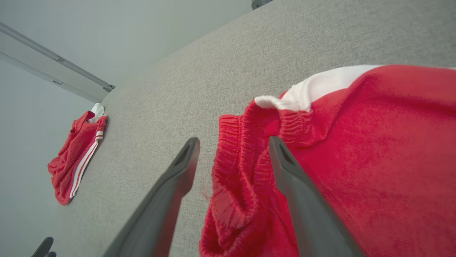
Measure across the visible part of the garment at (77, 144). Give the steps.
True span ≈ 20.4 cm
Endpoints: (54, 194), (93, 112)
Apparent span = √((93 - 54)² + (194 - 112)²) = 91 px
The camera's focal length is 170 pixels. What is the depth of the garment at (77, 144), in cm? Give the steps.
Depth = focal length × true span / apparent span = 170 × 20.4 / 91 = 38.1 cm
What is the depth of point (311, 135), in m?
0.131
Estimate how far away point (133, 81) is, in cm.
42.7
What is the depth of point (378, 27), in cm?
14.6
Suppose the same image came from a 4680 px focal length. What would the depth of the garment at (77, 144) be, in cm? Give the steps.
Depth = focal length × true span / apparent span = 4680 × 20.4 / 91 = 1049.1 cm
